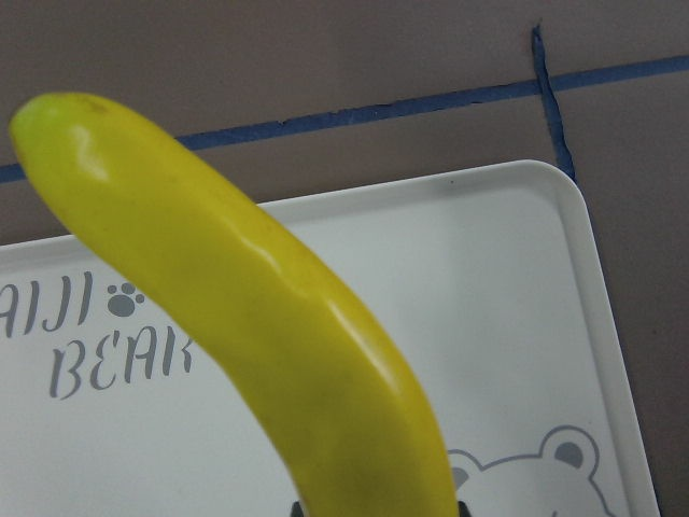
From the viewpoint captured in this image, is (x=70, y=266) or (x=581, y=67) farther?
(x=581, y=67)

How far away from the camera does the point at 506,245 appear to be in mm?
296

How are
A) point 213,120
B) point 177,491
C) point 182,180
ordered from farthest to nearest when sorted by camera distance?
point 213,120, point 177,491, point 182,180

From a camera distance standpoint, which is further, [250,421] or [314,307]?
[250,421]

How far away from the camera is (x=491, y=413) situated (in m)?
0.285

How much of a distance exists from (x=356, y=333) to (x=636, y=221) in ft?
0.829

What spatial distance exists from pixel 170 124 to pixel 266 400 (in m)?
0.216

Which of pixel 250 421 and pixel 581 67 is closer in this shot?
pixel 250 421

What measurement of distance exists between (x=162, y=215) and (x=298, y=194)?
17.7 cm

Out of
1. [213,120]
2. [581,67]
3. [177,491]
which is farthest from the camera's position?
[581,67]

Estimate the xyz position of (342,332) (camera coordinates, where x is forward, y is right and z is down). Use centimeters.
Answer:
(12.9, -0.1, 1.8)

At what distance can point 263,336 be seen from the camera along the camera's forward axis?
0.414 feet

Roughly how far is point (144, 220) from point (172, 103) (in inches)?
7.84

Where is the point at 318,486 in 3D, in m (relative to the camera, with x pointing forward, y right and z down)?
(0.128, -0.007, 0.058)

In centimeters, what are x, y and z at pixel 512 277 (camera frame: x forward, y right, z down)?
(29.5, 9.9, 0.9)

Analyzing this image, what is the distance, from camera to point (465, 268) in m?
0.293

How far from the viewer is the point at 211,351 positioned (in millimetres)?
132

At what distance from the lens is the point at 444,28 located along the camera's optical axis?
31.1cm

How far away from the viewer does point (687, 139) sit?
1.034ft

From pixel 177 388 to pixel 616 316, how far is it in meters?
0.258

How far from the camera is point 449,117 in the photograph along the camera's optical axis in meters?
0.305

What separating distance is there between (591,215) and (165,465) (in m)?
0.285

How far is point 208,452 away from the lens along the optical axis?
0.893ft
